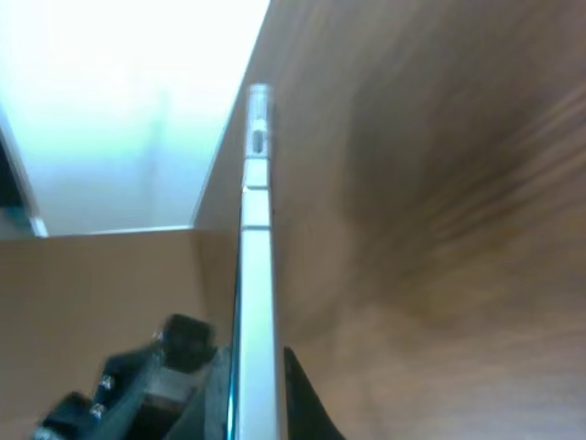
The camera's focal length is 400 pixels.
**Does the camera see point (363, 17) at a greater distance than point (423, 205)? Answer yes or no.**
Yes.

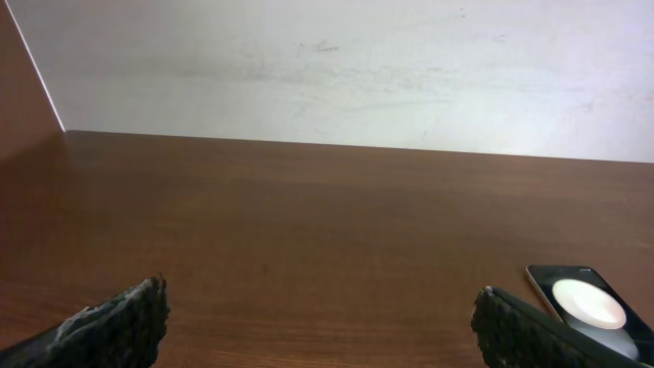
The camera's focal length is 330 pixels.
**Does the camera see point (563, 338) at a greater distance than point (578, 98)? Answer yes or no.**
No.

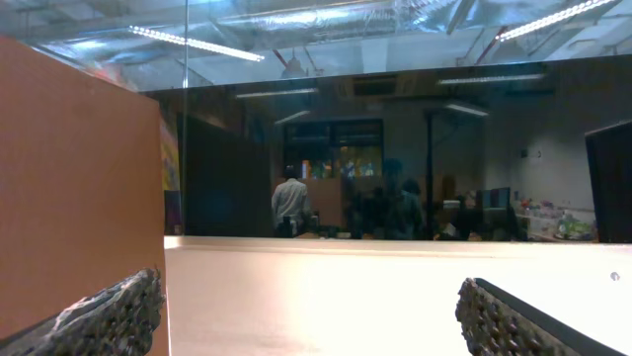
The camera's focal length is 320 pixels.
**Does the camera see point (439, 293) at a greater distance than point (67, 254)? Answer yes or no.**
Yes.

